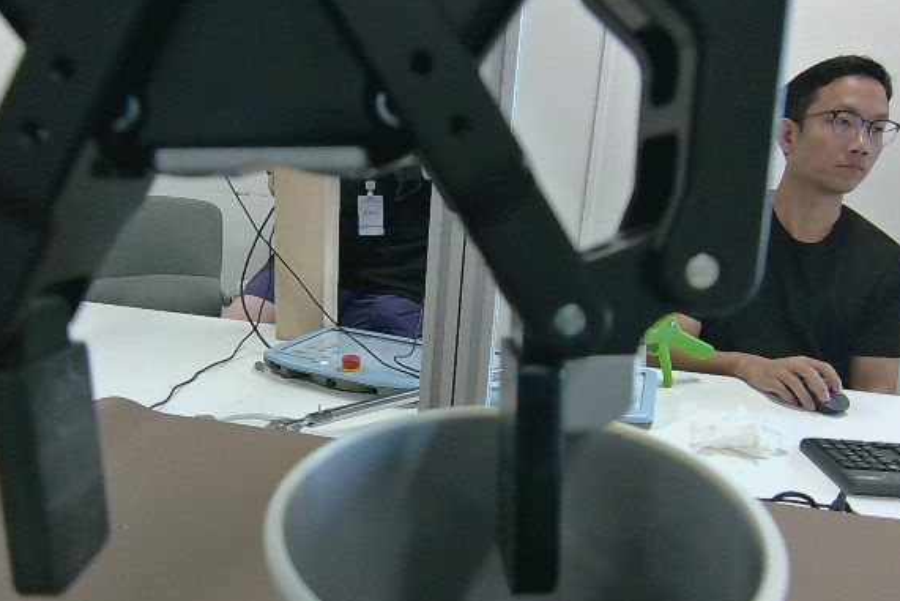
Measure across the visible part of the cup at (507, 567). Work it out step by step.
Real size ≈ 7.6 cm
Edges: (268, 567), (787, 567)
Size in pixels = 787 − 268 = 519 px
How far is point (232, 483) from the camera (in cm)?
61.8
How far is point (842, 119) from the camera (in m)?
1.335
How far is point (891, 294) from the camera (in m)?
1.397
